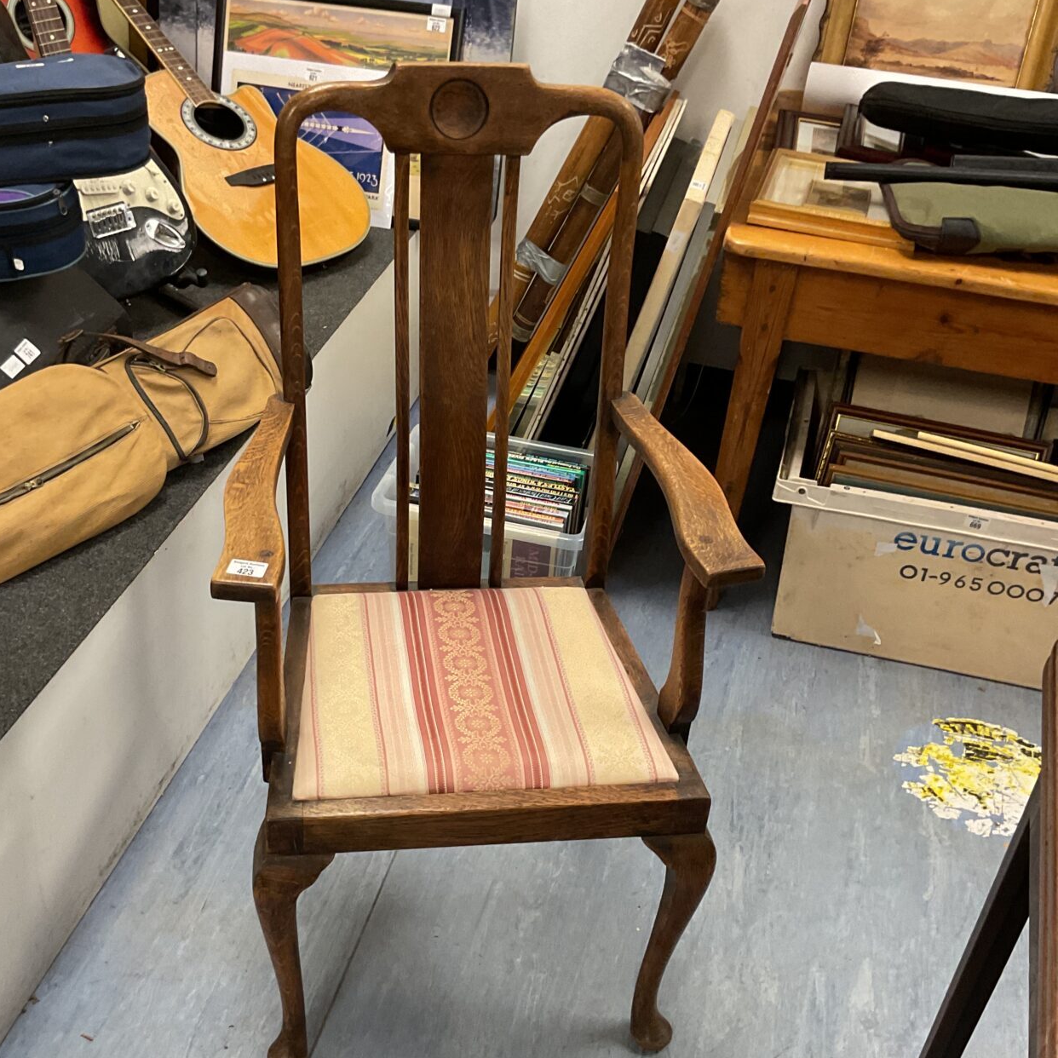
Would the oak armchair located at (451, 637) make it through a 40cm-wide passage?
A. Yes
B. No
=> B.
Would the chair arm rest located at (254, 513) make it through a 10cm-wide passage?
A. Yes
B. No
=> A.
